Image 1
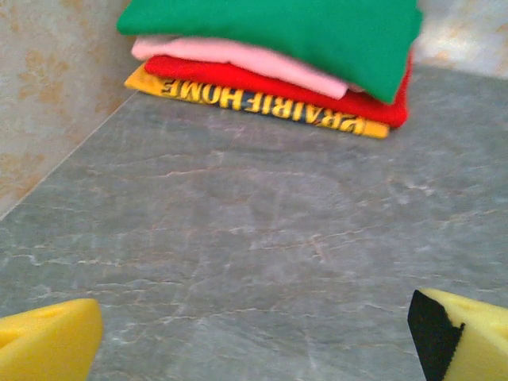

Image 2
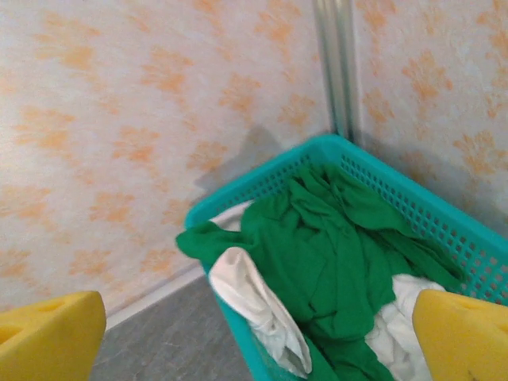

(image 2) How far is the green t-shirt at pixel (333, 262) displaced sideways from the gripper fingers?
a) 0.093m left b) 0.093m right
b) 0.093m right
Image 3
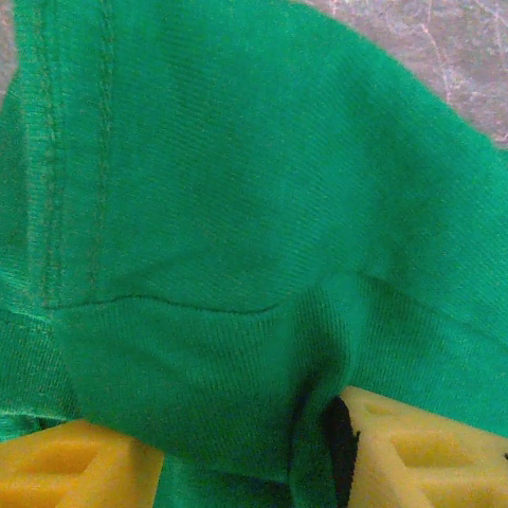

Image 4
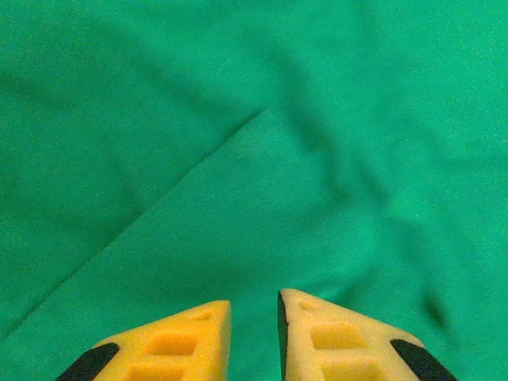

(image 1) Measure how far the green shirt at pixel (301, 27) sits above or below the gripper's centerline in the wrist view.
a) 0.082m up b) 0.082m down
a) 0.082m up
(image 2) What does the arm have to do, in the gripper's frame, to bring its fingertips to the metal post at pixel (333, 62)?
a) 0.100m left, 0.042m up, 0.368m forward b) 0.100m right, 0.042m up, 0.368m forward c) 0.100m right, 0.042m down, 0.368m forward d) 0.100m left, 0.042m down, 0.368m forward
b) 0.100m right, 0.042m up, 0.368m forward
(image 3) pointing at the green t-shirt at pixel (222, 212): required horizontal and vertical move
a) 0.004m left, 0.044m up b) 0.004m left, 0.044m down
a) 0.004m left, 0.044m up
